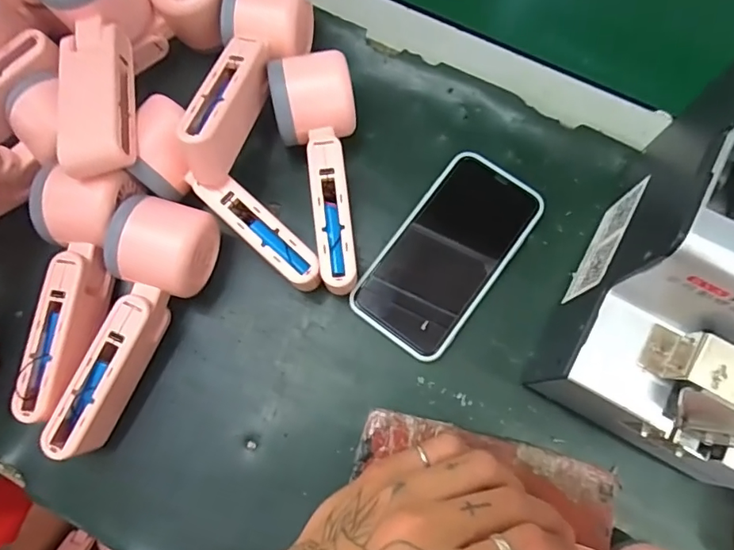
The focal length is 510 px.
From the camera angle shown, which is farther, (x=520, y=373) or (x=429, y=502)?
(x=520, y=373)

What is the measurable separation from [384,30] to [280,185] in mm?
146

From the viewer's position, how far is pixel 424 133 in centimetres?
39.1

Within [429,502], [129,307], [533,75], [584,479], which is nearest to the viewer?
[429,502]

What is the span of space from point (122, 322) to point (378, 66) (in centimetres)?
26.3

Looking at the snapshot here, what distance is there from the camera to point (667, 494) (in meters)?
0.325

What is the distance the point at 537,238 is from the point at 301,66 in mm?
201

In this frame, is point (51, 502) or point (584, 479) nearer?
point (584, 479)

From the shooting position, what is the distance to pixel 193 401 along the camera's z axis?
0.350 metres

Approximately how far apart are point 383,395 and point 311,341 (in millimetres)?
61

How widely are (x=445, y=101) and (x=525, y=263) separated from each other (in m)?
0.139

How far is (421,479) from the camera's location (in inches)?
9.72

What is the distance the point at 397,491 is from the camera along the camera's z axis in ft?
0.797

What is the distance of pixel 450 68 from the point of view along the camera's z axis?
1.286 ft

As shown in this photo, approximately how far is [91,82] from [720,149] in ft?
1.132

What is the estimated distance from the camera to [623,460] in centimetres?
32.9

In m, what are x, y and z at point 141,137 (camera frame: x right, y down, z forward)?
(-0.143, -0.087, 0.324)

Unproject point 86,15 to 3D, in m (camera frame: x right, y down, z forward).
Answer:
(-0.182, -0.169, 0.332)

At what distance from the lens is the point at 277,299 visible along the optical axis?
1.176ft

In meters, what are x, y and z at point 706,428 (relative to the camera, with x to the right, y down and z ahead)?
(0.169, 0.076, 0.255)

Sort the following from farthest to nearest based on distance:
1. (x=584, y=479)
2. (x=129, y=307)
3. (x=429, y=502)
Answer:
(x=129, y=307), (x=584, y=479), (x=429, y=502)

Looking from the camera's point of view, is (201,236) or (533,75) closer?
(201,236)

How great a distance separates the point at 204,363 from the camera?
1.154ft
